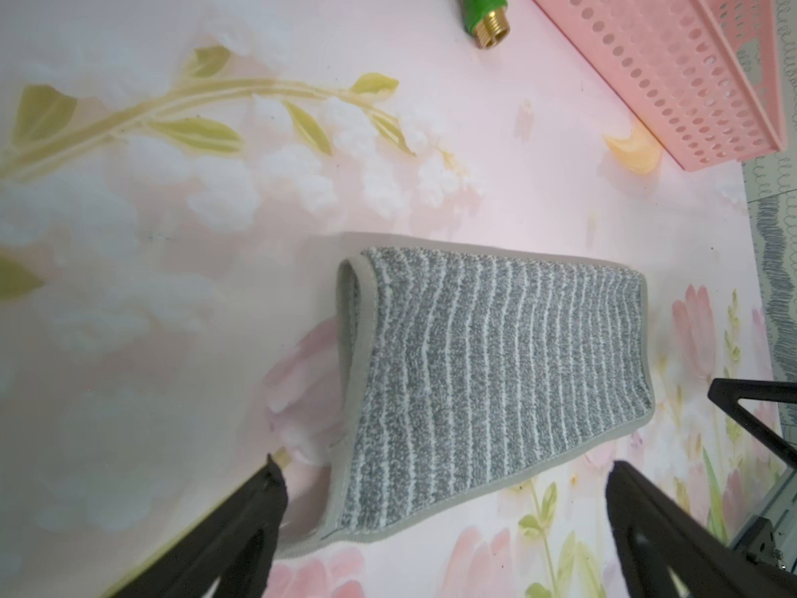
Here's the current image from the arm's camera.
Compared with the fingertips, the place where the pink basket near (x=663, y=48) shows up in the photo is higher.
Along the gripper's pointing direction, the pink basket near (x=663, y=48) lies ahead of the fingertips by 27 cm.
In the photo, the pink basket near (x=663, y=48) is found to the right of the gripper.
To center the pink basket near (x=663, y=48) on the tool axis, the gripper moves 18 cm right and 13 cm up.
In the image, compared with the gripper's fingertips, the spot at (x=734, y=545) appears lower.
